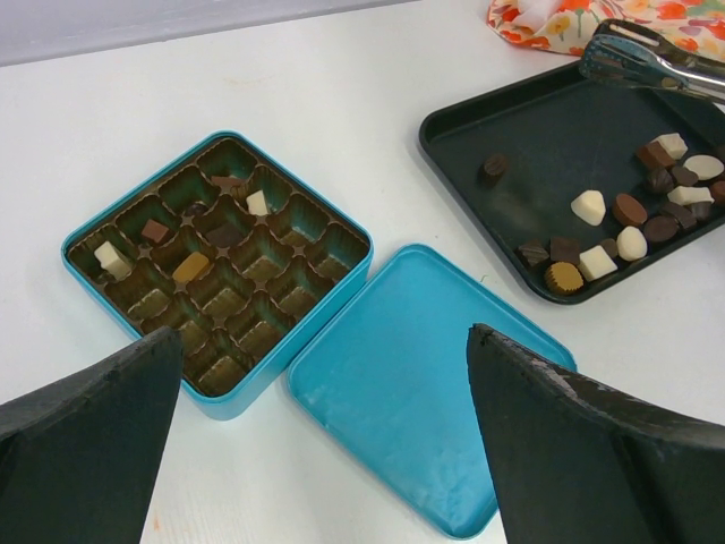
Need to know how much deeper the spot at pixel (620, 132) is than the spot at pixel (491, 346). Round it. 44 cm
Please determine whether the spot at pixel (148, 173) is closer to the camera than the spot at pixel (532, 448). No
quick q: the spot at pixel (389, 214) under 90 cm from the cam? Yes
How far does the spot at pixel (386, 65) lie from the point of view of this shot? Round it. 58 cm
